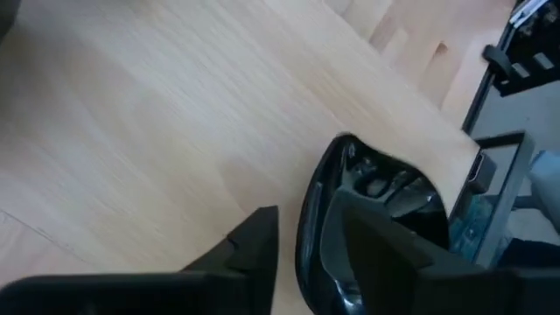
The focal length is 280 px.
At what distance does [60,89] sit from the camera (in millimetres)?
134

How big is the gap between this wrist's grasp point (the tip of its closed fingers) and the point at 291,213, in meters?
0.060

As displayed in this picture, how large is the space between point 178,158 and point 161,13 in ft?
0.268

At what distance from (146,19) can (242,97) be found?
2.59 inches

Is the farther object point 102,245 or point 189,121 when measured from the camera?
point 189,121

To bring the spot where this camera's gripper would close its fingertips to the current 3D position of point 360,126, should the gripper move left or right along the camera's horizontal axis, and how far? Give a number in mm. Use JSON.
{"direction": "right", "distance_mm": 44}

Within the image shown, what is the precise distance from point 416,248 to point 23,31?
0.609ft

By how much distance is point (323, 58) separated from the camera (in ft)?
0.626

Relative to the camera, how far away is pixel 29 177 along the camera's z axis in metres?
0.125

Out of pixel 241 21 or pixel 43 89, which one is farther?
pixel 241 21

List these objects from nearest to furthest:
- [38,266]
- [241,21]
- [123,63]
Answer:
[38,266] < [123,63] < [241,21]

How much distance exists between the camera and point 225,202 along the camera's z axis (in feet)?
0.509

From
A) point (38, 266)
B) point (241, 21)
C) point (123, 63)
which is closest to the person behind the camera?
point (38, 266)

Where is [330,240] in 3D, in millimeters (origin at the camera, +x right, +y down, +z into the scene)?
(23, 39, 138)

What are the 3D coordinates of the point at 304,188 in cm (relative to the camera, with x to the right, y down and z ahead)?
(1.4, 1.7, 17.3)

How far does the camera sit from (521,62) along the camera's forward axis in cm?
61.3

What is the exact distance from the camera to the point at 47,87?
132 mm

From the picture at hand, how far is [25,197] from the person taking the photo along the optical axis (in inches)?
4.89

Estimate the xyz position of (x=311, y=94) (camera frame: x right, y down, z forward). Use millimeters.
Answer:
(19, -43, 184)

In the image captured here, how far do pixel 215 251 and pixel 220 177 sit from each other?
0.091 m

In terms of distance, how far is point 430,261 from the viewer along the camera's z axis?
6.0 cm

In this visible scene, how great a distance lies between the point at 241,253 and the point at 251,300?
10mm

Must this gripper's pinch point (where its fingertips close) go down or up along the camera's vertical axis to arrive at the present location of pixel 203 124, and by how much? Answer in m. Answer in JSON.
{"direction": "up", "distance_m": 0.039}

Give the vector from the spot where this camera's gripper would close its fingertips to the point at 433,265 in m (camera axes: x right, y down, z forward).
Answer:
(0.021, 0.003, -0.051)

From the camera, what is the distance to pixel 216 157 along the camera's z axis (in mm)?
157

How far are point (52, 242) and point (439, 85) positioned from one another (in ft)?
1.609

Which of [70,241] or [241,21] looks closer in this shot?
[70,241]
